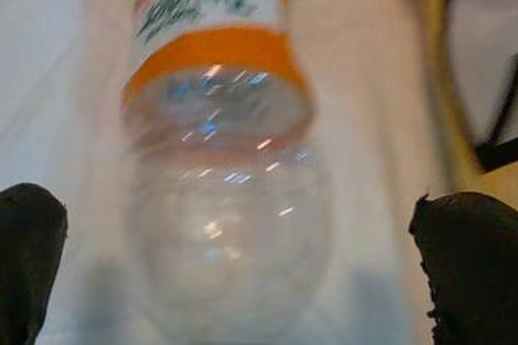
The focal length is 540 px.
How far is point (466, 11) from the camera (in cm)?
14.9
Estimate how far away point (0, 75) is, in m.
0.167
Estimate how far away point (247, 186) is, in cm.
13.7
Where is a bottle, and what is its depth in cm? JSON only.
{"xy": [226, 182], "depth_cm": 13.7}
